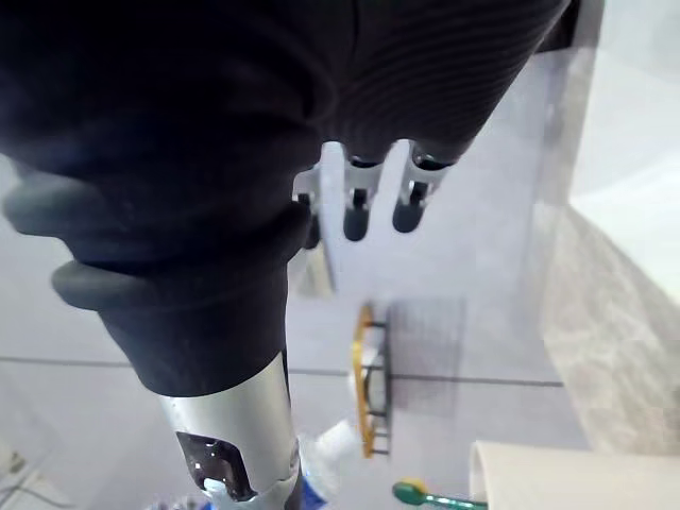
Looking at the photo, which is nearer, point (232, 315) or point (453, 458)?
point (232, 315)

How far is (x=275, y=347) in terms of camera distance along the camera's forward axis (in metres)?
0.07

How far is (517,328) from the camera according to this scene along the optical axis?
0.53 meters

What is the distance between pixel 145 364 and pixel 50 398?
1269 mm

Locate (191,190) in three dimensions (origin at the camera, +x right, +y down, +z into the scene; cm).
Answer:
(-1.8, -1.0, 4.3)

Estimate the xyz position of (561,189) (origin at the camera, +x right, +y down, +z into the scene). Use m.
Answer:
(0.229, -0.078, 0.321)

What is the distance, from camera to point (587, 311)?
0.27 m

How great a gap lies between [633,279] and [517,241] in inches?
9.60

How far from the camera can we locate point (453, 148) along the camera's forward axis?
0.08 meters

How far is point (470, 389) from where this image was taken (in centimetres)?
62.6

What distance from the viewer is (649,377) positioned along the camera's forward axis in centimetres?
18.6

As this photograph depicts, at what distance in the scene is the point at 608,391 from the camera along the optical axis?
23.0cm

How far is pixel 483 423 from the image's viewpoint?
26.33 inches

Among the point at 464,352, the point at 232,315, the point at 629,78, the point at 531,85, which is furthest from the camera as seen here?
the point at 464,352

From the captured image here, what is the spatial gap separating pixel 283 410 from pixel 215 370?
0.097 feet

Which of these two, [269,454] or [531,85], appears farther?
[531,85]

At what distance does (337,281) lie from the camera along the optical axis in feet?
1.84

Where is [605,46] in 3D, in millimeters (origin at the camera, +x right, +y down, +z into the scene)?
(208, -169, 240)

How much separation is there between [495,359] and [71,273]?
63.9 cm

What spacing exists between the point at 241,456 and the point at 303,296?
1.677ft

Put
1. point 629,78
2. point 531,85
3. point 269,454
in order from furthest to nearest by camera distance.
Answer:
point 531,85, point 629,78, point 269,454

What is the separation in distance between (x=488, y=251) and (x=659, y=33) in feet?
0.94

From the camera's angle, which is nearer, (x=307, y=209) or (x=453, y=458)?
(x=307, y=209)
